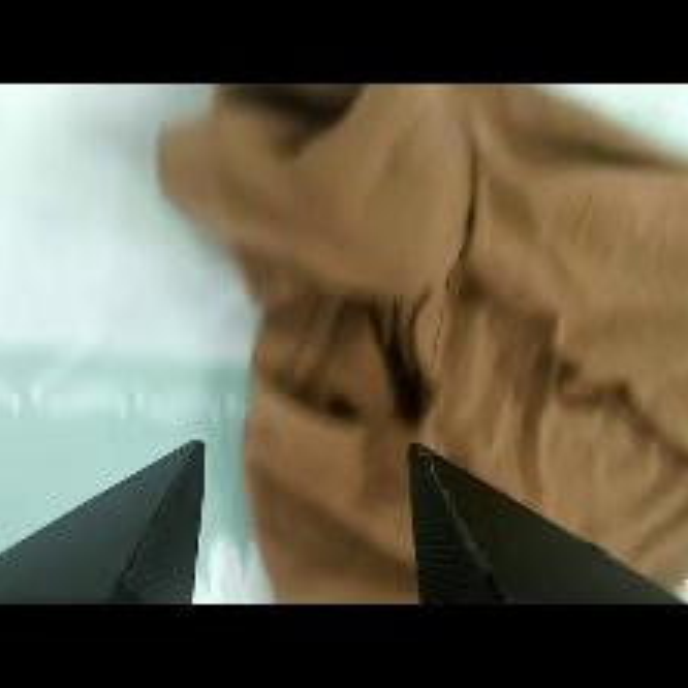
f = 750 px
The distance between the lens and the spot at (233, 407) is 27.9 cm.
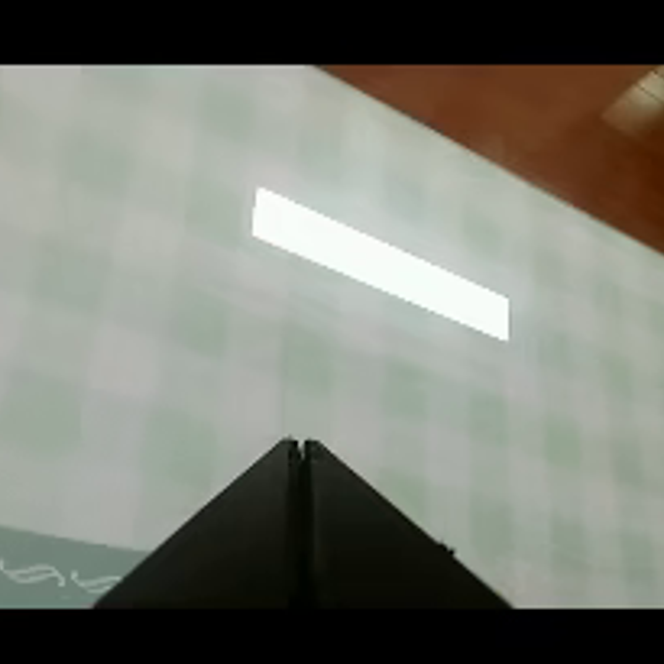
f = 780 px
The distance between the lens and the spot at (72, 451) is 39.6 cm.
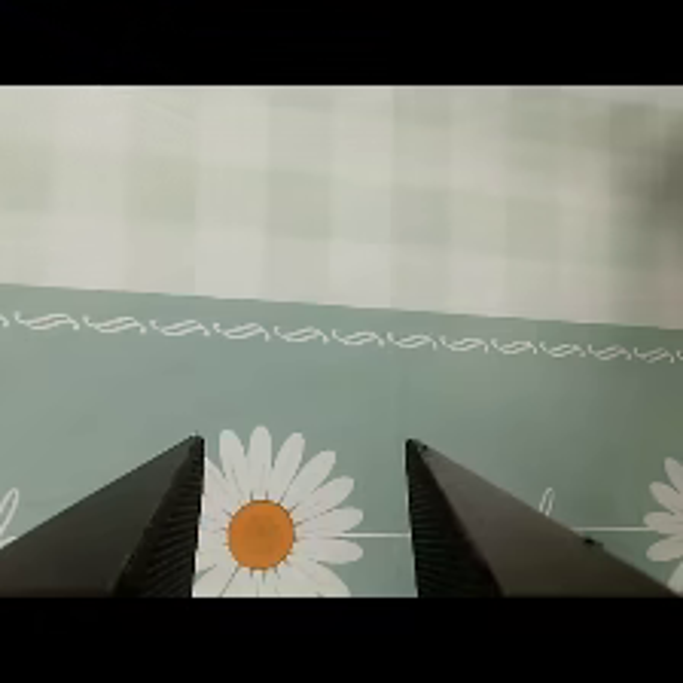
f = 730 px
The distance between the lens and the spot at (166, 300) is 40.4 cm.
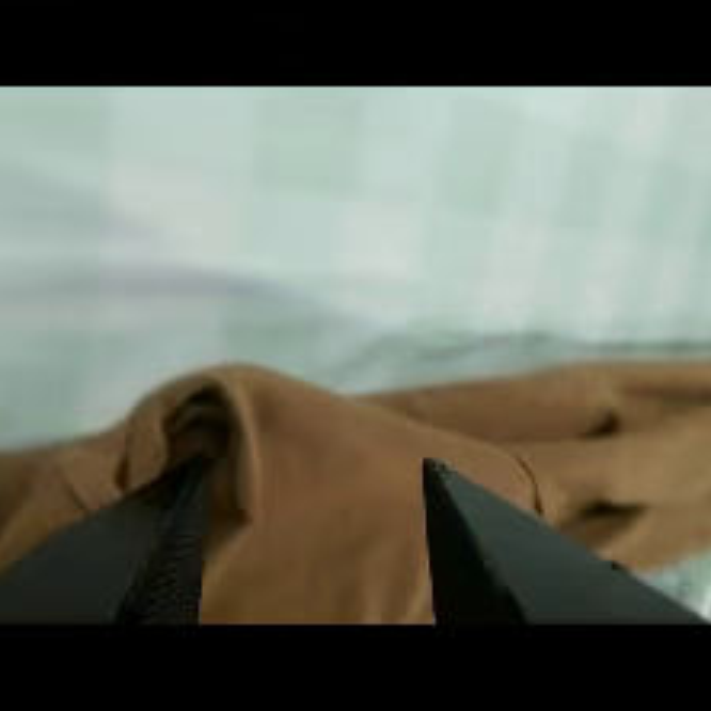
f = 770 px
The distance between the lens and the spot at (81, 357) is 18.9 cm.
